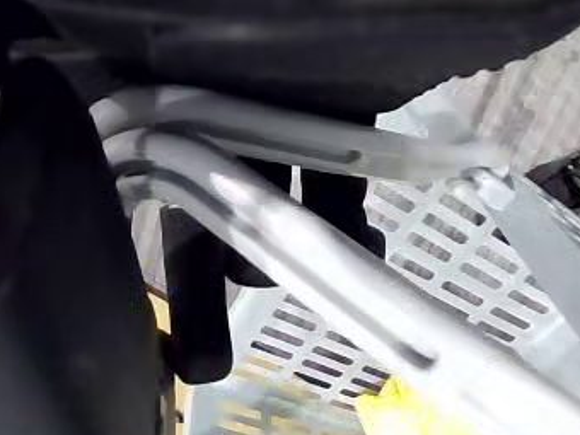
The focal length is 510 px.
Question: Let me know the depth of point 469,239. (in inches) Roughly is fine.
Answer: Somewhere near 12 in.

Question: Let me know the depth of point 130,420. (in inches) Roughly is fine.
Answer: Somewhere near 3 in.

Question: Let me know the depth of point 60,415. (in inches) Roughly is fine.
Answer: Somewhere near 2 in.

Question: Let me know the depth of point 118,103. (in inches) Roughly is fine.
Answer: Somewhere near 3 in.

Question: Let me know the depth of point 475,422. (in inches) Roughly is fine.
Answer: Somewhere near 3 in.

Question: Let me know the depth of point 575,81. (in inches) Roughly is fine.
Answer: Somewhere near 25 in.

